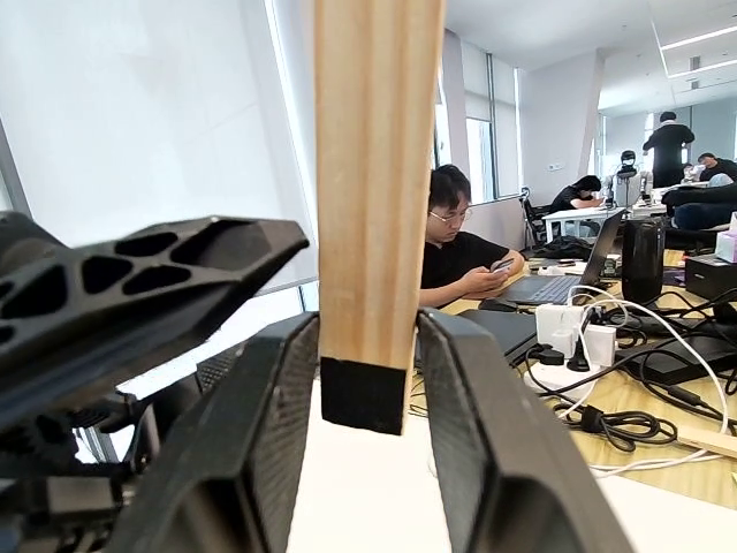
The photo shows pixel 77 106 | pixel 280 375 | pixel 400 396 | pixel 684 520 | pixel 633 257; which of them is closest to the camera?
pixel 280 375

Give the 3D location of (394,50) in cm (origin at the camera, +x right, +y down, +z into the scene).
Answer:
(0.6, -5.9, 8.4)

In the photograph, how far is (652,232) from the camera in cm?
89.8

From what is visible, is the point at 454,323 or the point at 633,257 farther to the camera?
the point at 633,257

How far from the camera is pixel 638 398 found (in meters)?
0.532

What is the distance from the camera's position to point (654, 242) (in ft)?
2.956

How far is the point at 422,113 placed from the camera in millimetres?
89

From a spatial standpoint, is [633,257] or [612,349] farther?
[633,257]

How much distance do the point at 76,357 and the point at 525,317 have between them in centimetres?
90.4

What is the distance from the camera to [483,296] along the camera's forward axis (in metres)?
1.167

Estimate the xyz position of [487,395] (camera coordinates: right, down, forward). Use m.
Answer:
(0.021, 0.017, 0.061)

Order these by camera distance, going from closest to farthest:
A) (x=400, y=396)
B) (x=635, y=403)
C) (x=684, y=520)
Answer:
(x=400, y=396), (x=684, y=520), (x=635, y=403)

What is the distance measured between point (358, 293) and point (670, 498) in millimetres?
450

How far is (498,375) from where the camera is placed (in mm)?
65

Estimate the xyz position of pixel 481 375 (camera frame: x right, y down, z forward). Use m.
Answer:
(0.021, 0.015, 0.065)

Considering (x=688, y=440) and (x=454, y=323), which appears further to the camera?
(x=688, y=440)

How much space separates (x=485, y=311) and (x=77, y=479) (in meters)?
0.918

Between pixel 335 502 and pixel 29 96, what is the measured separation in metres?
1.541

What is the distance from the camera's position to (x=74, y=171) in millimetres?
1204

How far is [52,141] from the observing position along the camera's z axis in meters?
1.154

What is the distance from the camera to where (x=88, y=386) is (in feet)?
0.261

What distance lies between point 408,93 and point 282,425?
82 mm

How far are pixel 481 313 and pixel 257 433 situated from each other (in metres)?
0.934
